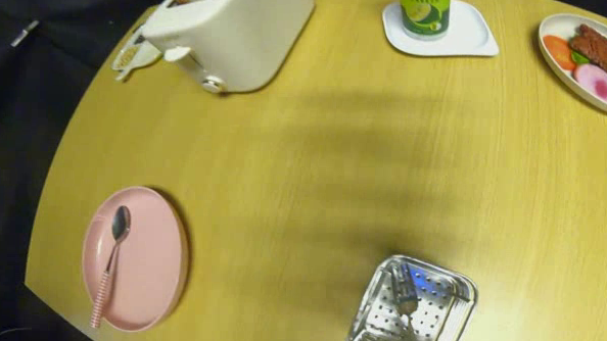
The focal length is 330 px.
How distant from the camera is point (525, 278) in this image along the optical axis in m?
0.246

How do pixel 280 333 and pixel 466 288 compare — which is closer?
pixel 466 288

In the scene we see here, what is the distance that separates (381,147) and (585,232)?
0.783 ft

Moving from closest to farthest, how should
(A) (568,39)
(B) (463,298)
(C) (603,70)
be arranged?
1. (B) (463,298)
2. (C) (603,70)
3. (A) (568,39)

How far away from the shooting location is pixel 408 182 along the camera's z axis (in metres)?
0.330

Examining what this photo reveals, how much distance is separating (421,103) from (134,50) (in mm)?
607

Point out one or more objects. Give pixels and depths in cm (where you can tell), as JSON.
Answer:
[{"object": "toaster", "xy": [235, 20], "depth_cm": 33.9}, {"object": "wire cutlery holder", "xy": [410, 314]}, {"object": "yellow table", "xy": [506, 194], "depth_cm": 28.5}, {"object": "pink plate", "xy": [148, 265], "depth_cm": 39.6}]

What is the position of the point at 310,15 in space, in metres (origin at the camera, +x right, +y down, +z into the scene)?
(0.001, -0.290, 0.490)

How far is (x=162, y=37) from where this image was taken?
336mm

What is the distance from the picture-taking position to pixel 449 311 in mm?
255

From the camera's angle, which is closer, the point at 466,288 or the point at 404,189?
the point at 466,288

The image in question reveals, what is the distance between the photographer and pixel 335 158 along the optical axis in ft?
1.218

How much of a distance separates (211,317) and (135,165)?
29.0 centimetres

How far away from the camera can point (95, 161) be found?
1.742 feet

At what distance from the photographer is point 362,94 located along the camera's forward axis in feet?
1.298

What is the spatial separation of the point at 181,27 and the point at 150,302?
0.379 m

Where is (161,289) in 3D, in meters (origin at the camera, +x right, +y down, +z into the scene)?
(-0.185, 0.160, 0.373)

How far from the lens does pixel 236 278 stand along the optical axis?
35.5cm
